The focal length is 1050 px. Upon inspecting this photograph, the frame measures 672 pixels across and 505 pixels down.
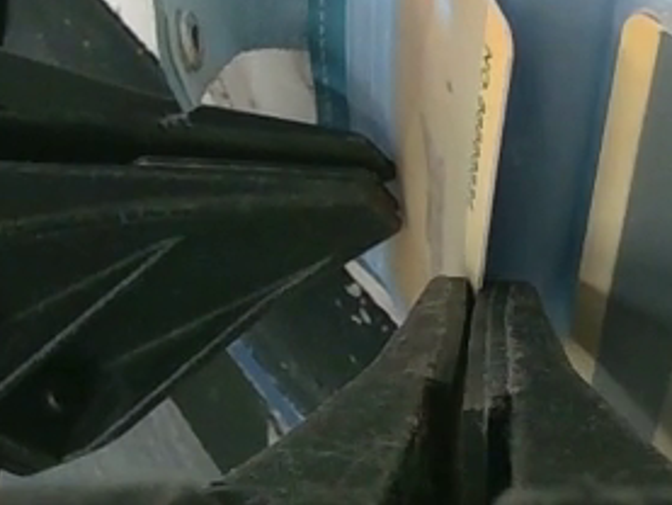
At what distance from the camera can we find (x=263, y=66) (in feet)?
0.775

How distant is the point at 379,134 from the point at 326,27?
0.86 inches

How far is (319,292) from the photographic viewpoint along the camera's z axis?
25.4 centimetres

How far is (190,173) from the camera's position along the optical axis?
0.590ft

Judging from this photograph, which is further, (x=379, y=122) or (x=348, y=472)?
(x=379, y=122)

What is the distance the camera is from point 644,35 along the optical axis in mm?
121

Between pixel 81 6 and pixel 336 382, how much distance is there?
5.82 inches

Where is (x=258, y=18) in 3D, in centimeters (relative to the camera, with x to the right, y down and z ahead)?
(-1.4, -4.3, 19.6)

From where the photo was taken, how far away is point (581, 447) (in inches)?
3.33

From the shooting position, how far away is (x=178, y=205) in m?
0.176

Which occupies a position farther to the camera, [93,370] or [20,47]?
[20,47]

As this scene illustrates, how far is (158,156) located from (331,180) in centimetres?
3.0

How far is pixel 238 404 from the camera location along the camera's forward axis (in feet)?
1.058

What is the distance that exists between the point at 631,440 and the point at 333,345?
6.78 inches

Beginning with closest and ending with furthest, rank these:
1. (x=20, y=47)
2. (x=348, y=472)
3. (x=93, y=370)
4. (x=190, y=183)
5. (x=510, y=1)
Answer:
(x=348, y=472) < (x=510, y=1) < (x=190, y=183) < (x=93, y=370) < (x=20, y=47)

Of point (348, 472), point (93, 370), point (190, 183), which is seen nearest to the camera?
point (348, 472)

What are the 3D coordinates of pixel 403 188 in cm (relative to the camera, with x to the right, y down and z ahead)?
(1.2, -1.1, 18.5)

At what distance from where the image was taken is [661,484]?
7.5 centimetres

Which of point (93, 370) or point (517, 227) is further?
point (93, 370)

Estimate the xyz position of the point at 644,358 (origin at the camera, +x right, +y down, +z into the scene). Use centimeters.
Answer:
(4.2, 1.5, 14.0)

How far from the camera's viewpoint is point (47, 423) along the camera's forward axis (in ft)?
0.662
